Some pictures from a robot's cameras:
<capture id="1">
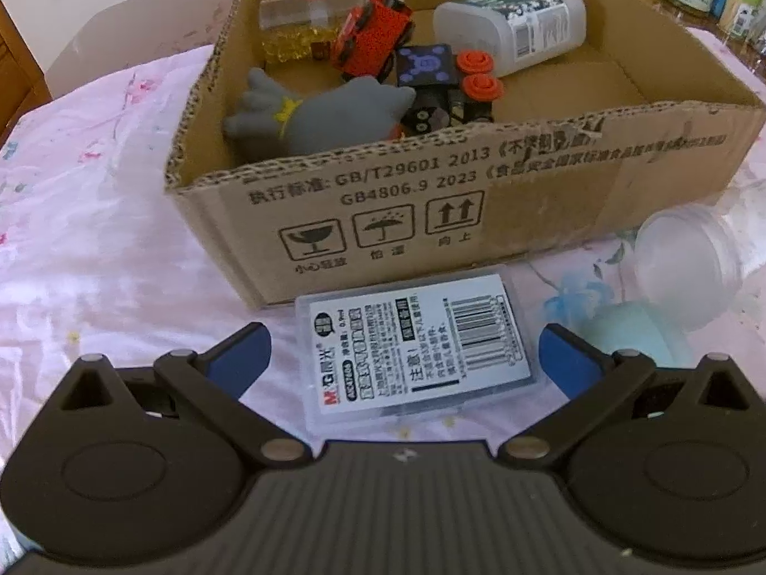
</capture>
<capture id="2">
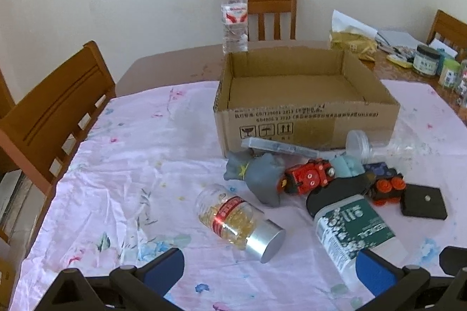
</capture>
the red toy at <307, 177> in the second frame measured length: 0.061 meters
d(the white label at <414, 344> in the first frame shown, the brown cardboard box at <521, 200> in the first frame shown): 0.065 meters
